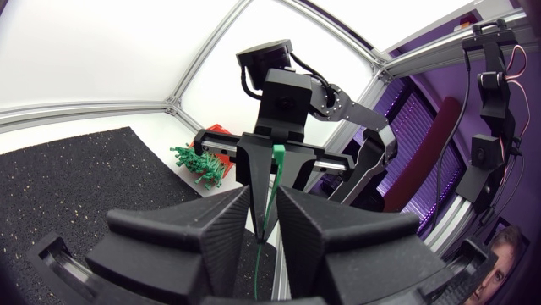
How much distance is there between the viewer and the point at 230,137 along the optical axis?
18.9 cm

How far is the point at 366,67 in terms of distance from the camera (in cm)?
74.0

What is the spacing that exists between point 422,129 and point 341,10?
8.760 feet

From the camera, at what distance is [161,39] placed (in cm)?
54.6

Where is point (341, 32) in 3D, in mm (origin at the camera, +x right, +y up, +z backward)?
(353, 468, -708)

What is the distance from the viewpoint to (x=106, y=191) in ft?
0.922

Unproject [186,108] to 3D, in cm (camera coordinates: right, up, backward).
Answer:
(-37.3, 14.3, -88.3)

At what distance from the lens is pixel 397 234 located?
0.041 m

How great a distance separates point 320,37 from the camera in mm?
747

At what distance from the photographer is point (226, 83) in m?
0.837

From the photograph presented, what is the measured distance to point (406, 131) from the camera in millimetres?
2225

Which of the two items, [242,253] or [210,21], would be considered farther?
[210,21]

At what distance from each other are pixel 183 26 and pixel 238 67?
0.314 meters

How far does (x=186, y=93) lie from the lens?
0.871 m

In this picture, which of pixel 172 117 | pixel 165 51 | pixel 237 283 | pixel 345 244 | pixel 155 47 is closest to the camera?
pixel 345 244

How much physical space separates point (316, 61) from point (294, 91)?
709 mm

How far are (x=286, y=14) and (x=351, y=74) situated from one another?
40.3cm

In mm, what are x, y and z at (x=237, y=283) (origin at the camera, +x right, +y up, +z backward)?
(-52, -296, -307)

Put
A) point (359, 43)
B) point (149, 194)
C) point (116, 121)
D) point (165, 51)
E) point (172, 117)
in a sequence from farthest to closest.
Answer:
point (172, 117) > point (359, 43) > point (165, 51) > point (116, 121) > point (149, 194)

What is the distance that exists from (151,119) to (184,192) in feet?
1.290

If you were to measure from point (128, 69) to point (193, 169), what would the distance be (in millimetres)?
410

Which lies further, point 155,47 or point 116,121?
point 155,47

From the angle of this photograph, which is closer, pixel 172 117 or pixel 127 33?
pixel 127 33
